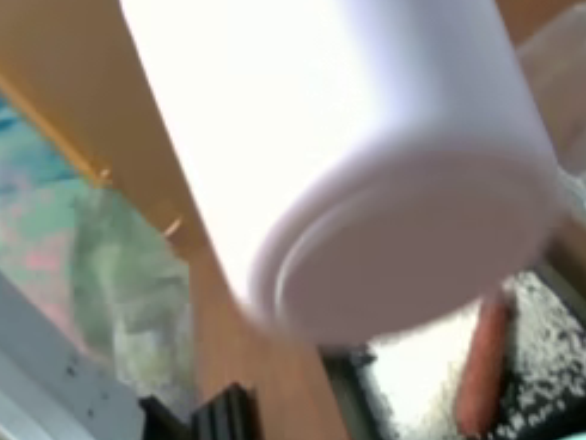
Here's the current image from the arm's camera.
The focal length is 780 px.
<question>What is the distance between point (120, 314) and point (180, 338), measured point to point in millimetres?</question>
<answer>roughly 93 millimetres</answer>
<question>What is the distance between point (534, 58) and point (391, 154), measured point to point in millimetres?</question>
<answer>roughly 596 millimetres</answer>
<question>What is the distance between point (386, 249) and point (582, 32), measured point to point in millimetres?</question>
<answer>roughly 602 millimetres</answer>
<question>depth of point (582, 32)
In millimetres, please.</question>
<answer>roughly 657 millimetres</answer>
<question>Let me know the depth of point (534, 58). In millimetres, please.</question>
<answer>roughly 662 millimetres</answer>
<question>Please tell me the depth of point (386, 249) as seen from the camera. In millimetres, please.</question>
<answer>roughly 123 millimetres</answer>
<question>Tell me which of point (180, 338) and point (455, 254) sits nearer to the lens.</question>
<answer>point (455, 254)</answer>
